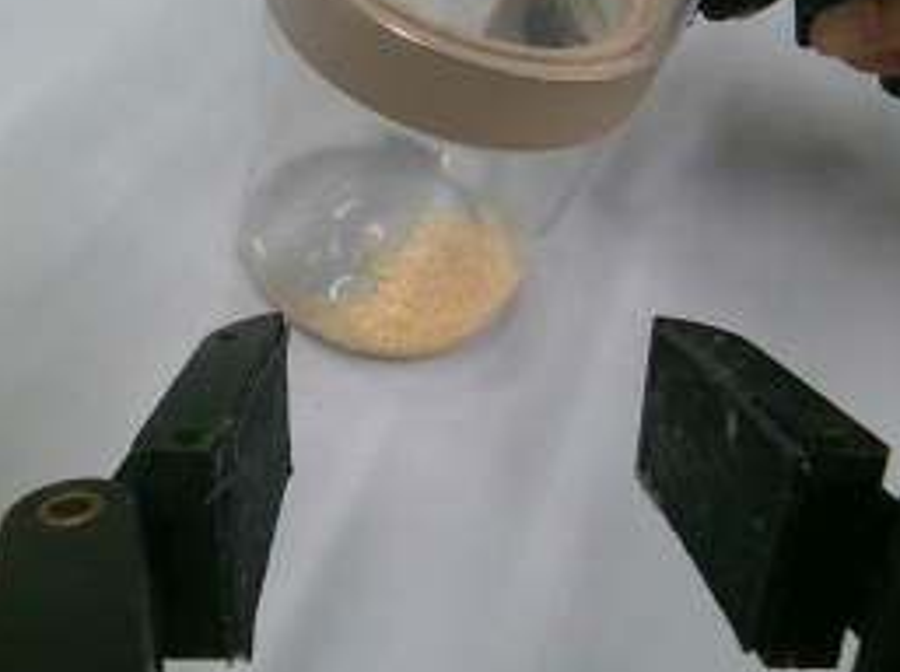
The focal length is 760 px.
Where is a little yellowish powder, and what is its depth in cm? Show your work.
Position in the image: (439, 281)
Endpoints: (338, 342), (505, 239)
Span in the image = √((505 − 338)² + (342 − 239)²) = 196 px
Real span ≈ 4.8 cm
Distance = focal length × real span / span in the image = 760 × 4.8 / 196 = 18.6 cm
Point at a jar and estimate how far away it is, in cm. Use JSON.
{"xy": [460, 61], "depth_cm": 13.3}
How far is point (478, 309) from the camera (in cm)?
19.8
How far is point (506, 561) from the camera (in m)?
0.18
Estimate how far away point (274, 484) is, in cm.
9.6
